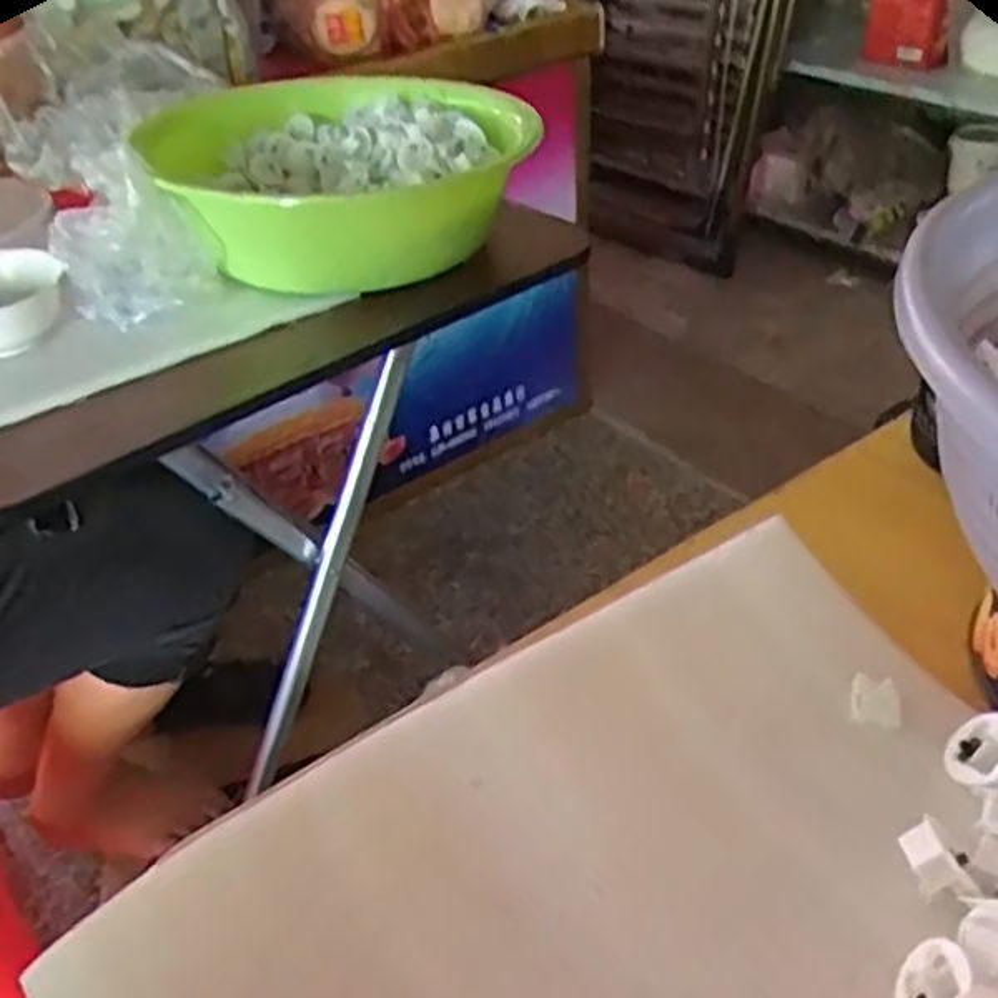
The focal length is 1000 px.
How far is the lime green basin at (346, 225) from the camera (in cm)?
90.4
